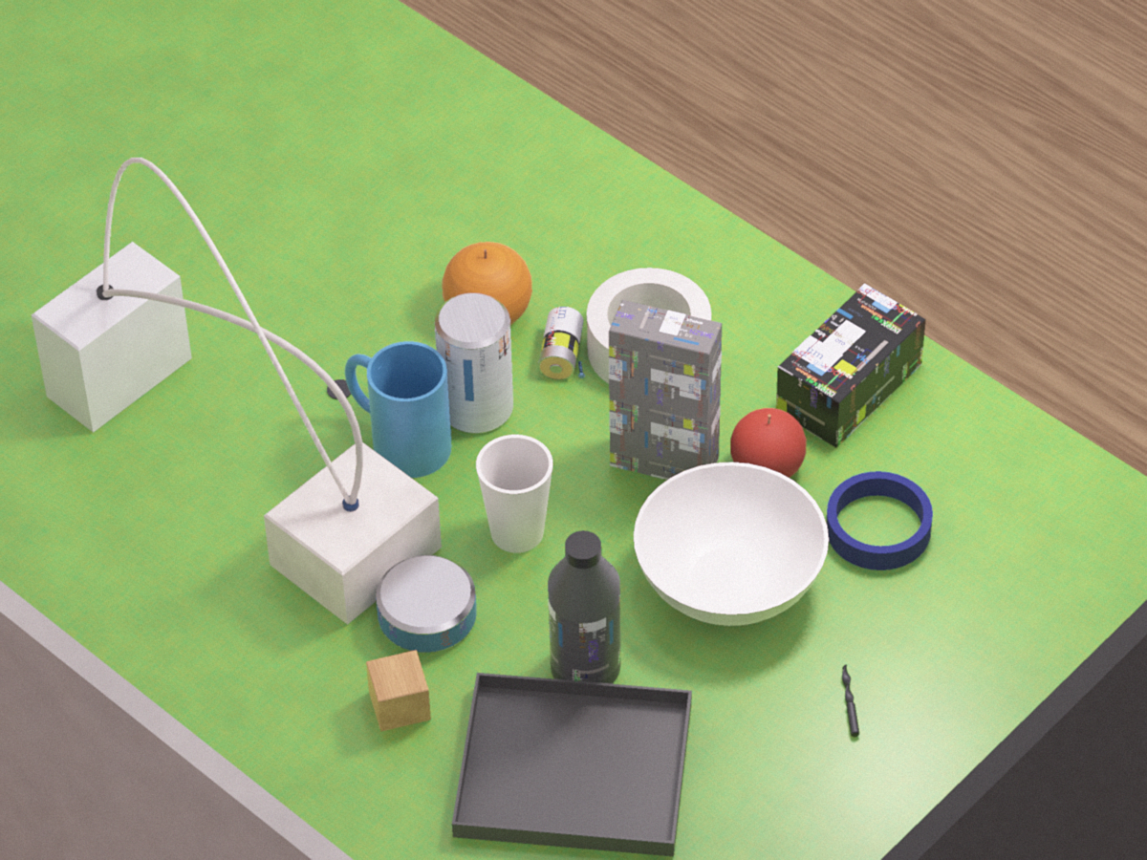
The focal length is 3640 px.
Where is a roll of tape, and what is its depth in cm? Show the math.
Location: (886, 488)
Edges: (826, 520), (931, 520)
Size in the image = 931 - 826 = 105 px
Physical size ~ 9.1 cm
Distance from the camera = focal length * physical size / size in the image = 3640 * 9.1 / 105 = 315.5 cm
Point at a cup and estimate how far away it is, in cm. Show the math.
Location: (515, 490)
Edges: (514, 435), (514, 551)
Size in the image = 551 - 435 = 116 px
Physical size ~ 10.4 cm
Distance from the camera = focal length * physical size / size in the image = 3640 * 10.4 / 116 = 326.3 cm
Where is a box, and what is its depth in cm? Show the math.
Location: (663, 390)
Edges: (608, 389), (720, 391)
Size in the image = sqrt((720 - 608)**2 + (391 - 389)**2) = 112 px
Physical size ~ 9.8 cm
Distance from the camera = focal length * physical size / size in the image = 3640 * 9.8 / 112 = 318.5 cm
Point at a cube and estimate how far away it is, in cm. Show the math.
Location: (399, 690)
Edges: (390, 656), (406, 724)
Size in the image = sqrt((406 - 390)**2 + (724 - 656)**2) = 70 px
Physical size ~ 5.9 cm
Distance from the camera = focal length * physical size / size in the image = 3640 * 5.9 / 70 = 306.8 cm
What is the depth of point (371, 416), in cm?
320.5
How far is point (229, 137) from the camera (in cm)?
351.3
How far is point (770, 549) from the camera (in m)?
3.164
